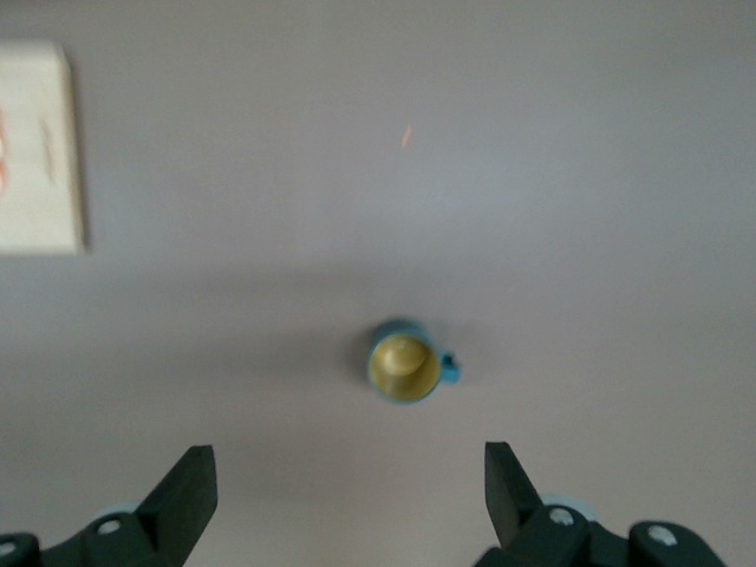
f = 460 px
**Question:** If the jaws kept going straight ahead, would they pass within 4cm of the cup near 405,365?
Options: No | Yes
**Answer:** No

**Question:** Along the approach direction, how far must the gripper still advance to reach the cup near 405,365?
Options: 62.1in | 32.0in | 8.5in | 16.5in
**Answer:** 16.5in

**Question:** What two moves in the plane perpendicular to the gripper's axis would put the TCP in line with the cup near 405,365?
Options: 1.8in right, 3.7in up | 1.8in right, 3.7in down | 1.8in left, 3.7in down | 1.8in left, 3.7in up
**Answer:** 1.8in right, 3.7in down

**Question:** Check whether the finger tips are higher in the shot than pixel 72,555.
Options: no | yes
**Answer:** yes

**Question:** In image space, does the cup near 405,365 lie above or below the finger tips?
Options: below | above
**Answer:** above

